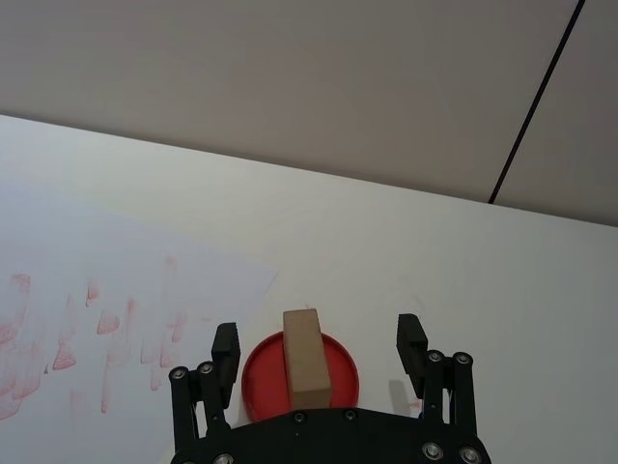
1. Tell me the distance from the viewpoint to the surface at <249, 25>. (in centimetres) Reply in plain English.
Measured from the camera, the surface at <249, 25> is 34.9 cm away.
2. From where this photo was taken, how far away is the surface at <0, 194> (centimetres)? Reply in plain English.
The surface at <0, 194> appears at a camera distance of 33.5 cm.
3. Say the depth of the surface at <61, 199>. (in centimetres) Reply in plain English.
Looking through the camera, the surface at <61, 199> is about 34.2 cm away.
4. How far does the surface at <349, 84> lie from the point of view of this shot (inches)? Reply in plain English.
The camera is separated from the surface at <349, 84> by 14.2 in.
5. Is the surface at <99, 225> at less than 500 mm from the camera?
yes
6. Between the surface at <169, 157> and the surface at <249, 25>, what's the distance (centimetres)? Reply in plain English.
distance from the surface at <169, 157> to the surface at <249, 25> is roughly 15.5 cm
